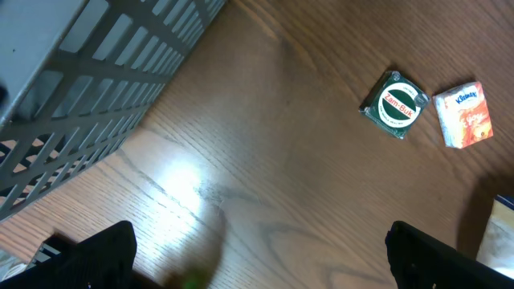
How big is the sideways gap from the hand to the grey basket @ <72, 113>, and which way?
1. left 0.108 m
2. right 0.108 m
1
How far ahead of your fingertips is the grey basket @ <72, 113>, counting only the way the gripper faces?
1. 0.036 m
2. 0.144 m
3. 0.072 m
3
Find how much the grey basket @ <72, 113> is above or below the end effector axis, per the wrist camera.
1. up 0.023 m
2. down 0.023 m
1
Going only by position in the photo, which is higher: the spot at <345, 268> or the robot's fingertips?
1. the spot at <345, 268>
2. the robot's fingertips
2
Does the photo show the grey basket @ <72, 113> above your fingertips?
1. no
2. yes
2
